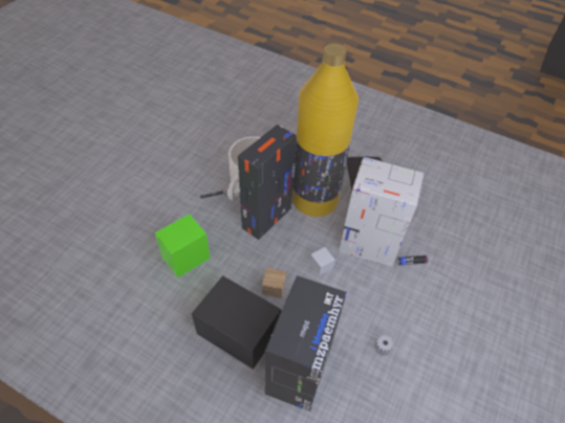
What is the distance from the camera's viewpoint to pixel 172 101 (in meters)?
1.040

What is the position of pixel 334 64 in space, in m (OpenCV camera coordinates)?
(0.070, -0.197, 0.640)

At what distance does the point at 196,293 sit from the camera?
0.754m

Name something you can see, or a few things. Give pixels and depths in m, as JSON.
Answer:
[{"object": "box", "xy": [266, 180], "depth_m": 0.723}]

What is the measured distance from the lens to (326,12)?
2.472 meters

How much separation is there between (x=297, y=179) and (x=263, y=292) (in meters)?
0.199

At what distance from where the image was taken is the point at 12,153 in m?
0.928

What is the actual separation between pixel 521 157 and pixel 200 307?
28.37 inches

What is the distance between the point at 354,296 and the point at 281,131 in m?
0.286

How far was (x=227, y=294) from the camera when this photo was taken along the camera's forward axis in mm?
677

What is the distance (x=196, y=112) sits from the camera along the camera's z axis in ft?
3.345

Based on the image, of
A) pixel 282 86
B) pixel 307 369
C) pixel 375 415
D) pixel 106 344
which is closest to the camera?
pixel 307 369

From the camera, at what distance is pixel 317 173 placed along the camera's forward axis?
76.7 centimetres

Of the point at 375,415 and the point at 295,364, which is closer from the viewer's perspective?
the point at 295,364

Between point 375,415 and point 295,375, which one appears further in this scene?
point 375,415

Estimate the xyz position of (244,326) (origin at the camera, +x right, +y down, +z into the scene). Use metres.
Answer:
(-0.051, 0.156, 0.648)

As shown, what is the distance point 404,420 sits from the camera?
2.114 feet

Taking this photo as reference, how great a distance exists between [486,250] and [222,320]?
0.477 m
